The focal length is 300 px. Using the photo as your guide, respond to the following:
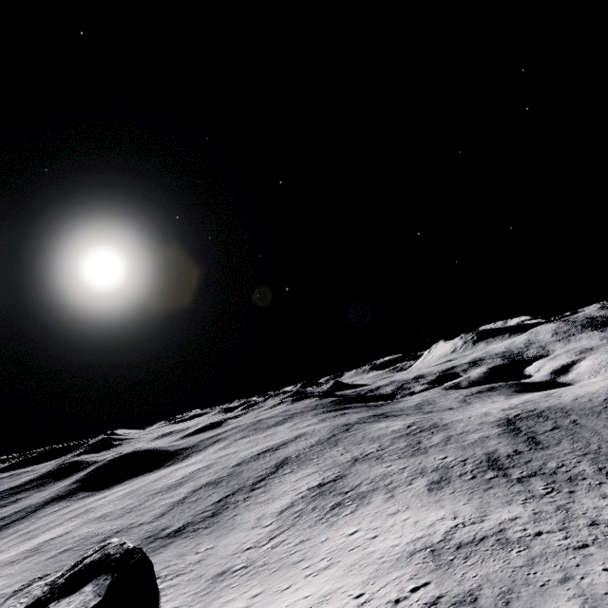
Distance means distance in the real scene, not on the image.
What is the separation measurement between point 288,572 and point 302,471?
31.6 m

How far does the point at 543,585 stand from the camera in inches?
596

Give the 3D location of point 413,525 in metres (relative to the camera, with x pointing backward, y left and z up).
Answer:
(-25.81, -9.32, -18.84)

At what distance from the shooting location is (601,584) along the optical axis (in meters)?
14.3

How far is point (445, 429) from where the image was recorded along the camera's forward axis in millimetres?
54219

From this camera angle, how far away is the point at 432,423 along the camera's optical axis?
6231 cm

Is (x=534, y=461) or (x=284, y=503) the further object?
(x=284, y=503)

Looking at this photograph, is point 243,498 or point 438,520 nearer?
point 438,520

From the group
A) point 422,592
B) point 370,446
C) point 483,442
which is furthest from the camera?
point 370,446

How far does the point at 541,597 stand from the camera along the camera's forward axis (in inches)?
567

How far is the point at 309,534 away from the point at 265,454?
4765 centimetres

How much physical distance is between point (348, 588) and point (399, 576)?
336 centimetres

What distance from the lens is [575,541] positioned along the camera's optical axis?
1831 centimetres

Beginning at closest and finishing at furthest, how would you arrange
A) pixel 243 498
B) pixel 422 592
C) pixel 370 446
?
1. pixel 422 592
2. pixel 243 498
3. pixel 370 446

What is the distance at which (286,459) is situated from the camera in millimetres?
66812

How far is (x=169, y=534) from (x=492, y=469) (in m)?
46.5

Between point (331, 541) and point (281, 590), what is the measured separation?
730cm

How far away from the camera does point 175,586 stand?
31.3 meters

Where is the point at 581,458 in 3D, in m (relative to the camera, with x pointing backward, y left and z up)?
(-32.12, -29.36, -16.31)

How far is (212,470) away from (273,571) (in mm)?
59226

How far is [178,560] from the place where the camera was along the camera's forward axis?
37688mm

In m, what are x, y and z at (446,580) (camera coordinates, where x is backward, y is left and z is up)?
(-17.20, -8.04, -15.67)

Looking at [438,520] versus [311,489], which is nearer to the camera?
[438,520]
